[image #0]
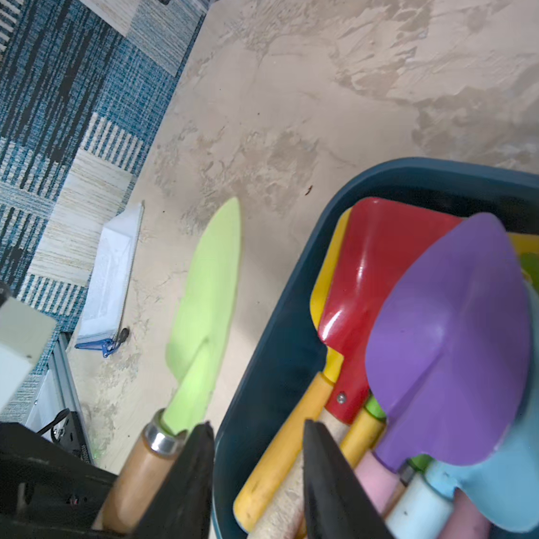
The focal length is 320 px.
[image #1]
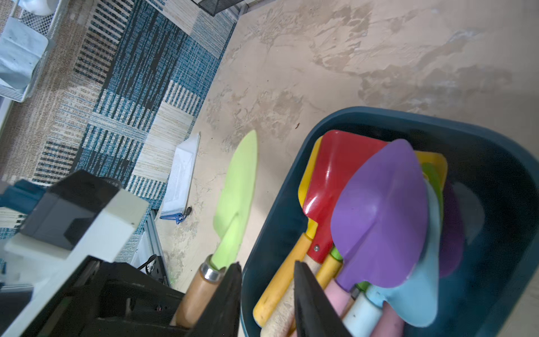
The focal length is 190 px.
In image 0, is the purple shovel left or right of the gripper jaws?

Right.

